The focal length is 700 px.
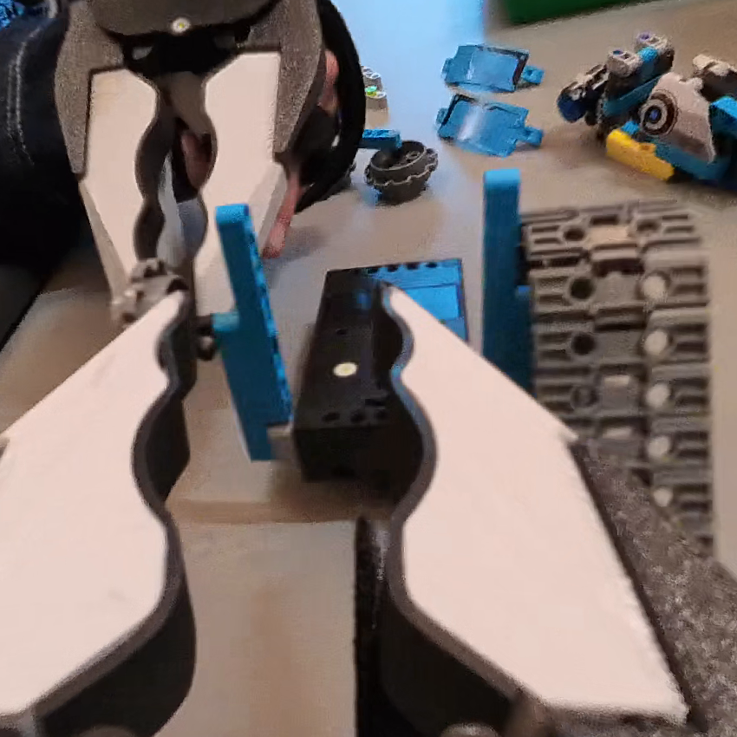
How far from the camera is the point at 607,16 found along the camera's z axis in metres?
0.49

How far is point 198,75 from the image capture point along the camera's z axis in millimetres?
247

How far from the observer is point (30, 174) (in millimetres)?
336

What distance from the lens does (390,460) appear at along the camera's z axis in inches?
8.94

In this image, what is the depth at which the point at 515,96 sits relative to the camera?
0.44 m

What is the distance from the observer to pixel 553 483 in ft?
0.29

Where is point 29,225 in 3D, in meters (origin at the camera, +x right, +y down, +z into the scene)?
(-0.187, -0.079, 0.363)

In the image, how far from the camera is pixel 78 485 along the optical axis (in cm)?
8.3

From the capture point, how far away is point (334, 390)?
23.0cm

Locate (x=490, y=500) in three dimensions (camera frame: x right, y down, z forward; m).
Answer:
(0.014, 0.016, 0.086)

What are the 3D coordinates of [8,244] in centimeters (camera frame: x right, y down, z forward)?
(-20.1, -7.0, 36.6)

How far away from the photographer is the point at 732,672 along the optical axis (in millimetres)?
69
